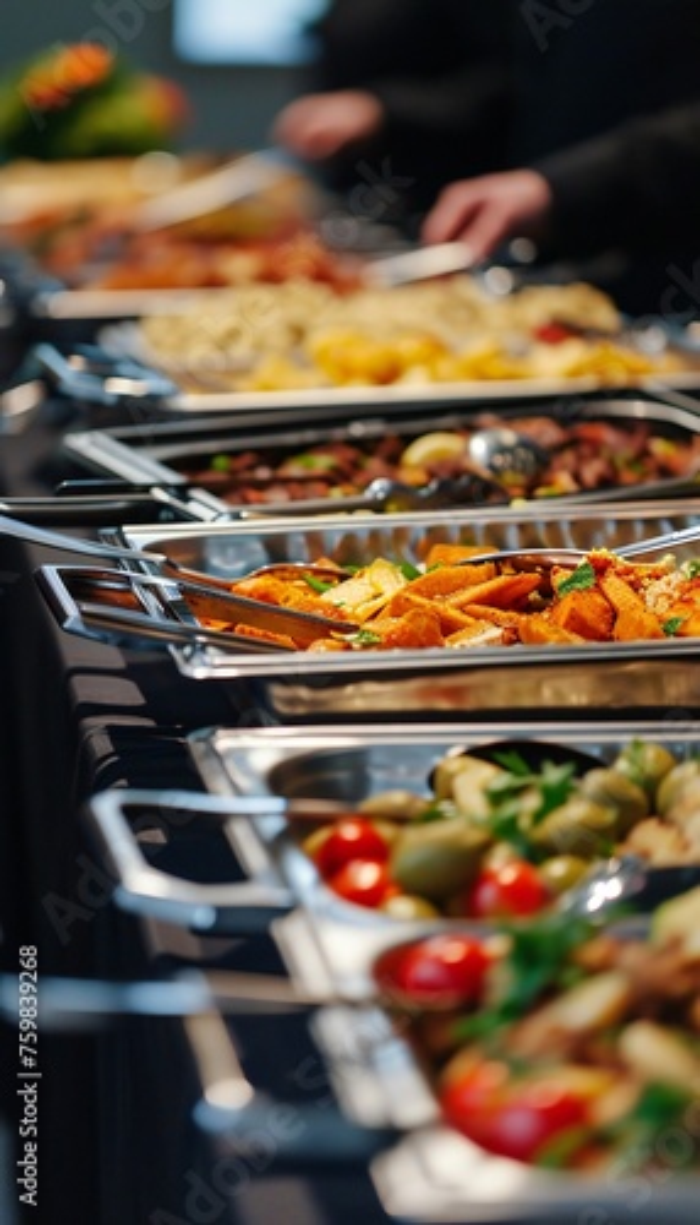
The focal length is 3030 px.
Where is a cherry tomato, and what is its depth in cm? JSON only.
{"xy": [512, 1111], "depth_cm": 71.7}
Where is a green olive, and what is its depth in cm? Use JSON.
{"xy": [436, 858], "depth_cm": 84.0}
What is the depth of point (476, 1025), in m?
0.746
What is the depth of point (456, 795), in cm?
90.3
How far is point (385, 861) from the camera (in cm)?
85.6
